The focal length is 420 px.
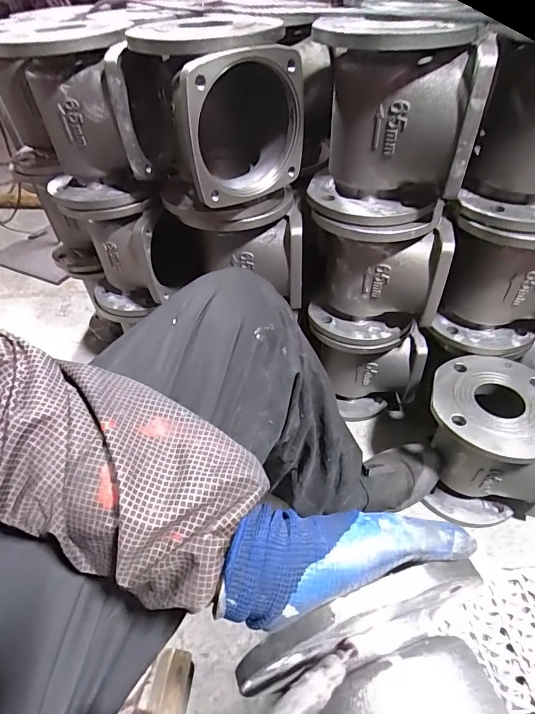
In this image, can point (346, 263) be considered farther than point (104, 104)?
Yes

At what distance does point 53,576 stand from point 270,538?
0.15 metres

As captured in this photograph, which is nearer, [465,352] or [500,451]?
[500,451]

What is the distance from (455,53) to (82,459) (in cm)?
48.3

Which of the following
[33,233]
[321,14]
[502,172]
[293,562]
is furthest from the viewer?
[33,233]

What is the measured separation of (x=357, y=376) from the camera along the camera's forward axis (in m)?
0.74

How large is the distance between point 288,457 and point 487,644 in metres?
0.24

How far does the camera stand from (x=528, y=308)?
583 mm

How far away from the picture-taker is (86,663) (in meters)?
0.27

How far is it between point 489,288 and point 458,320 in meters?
0.07

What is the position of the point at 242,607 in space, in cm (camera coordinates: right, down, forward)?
(-1.4, 13.6, 22.5)

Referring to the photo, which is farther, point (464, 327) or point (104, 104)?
point (464, 327)

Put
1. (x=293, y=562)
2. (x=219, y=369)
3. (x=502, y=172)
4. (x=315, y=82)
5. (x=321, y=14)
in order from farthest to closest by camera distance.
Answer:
(x=315, y=82), (x=502, y=172), (x=321, y=14), (x=219, y=369), (x=293, y=562)

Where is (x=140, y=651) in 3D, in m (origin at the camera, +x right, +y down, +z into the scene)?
(-0.093, 0.216, 0.306)

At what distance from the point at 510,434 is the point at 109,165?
0.63 m

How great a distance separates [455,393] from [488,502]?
0.20m

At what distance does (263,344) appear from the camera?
1.084 ft

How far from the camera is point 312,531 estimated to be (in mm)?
235

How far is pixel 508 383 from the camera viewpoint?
0.58 meters

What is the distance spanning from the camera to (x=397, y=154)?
0.48 metres

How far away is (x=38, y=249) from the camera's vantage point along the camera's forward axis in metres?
1.28

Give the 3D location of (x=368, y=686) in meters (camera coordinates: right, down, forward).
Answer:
(0.056, 0.181, 0.229)

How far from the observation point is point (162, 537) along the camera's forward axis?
0.23 metres
